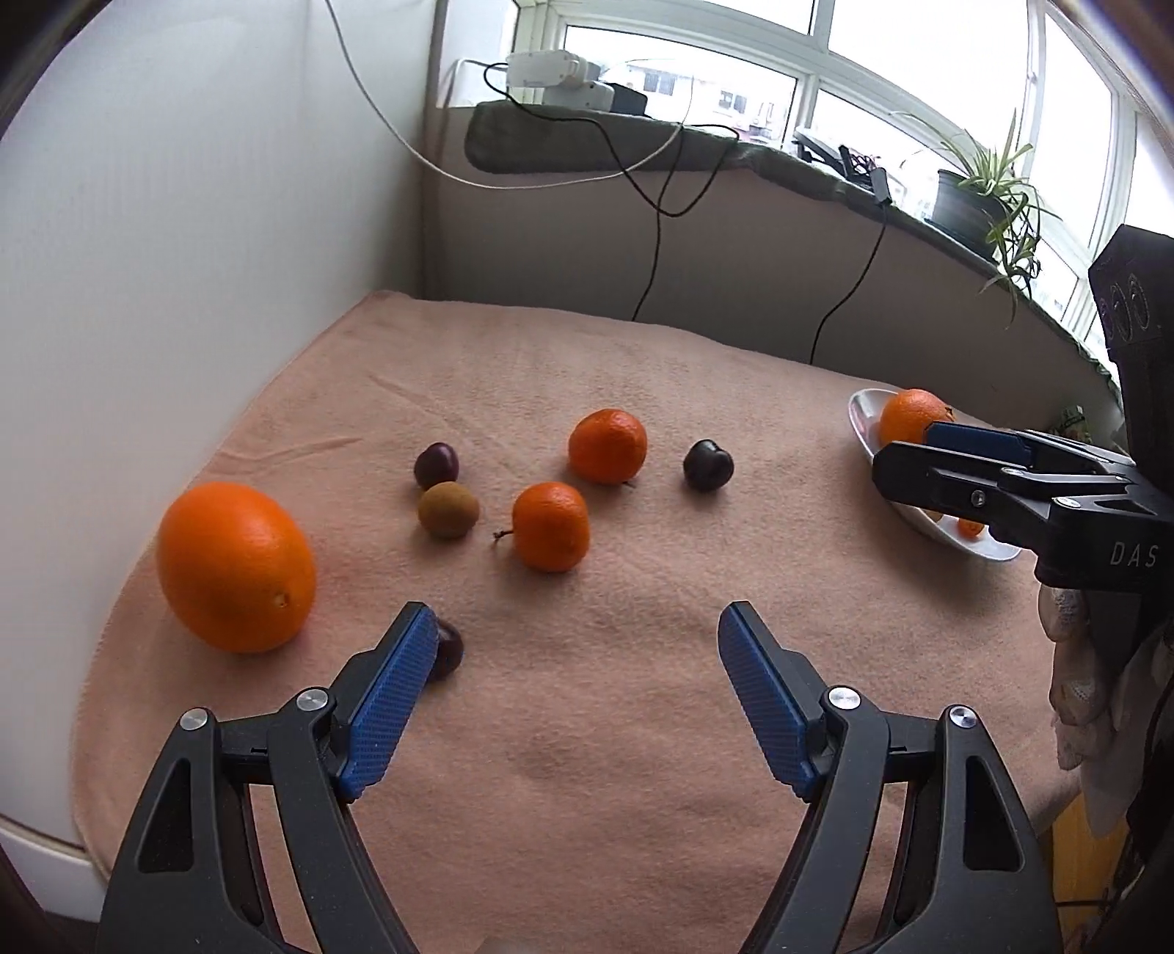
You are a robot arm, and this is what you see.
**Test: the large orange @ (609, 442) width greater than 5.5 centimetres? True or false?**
false

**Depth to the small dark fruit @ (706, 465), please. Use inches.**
9.0

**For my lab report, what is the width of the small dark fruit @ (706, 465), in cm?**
2.5

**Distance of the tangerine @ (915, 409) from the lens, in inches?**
9.7

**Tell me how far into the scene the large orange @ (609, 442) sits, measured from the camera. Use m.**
0.216

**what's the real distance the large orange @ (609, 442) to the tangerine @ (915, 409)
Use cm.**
22.5

